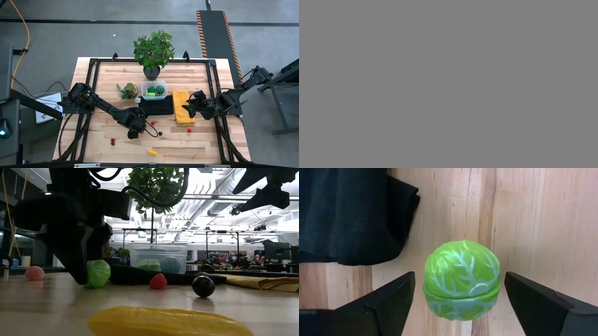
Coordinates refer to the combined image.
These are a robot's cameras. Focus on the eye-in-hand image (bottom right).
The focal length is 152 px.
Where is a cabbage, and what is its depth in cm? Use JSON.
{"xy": [462, 279], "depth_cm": 7.6}
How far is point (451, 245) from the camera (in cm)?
8.1
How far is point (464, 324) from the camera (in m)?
0.122
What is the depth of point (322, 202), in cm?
10.4
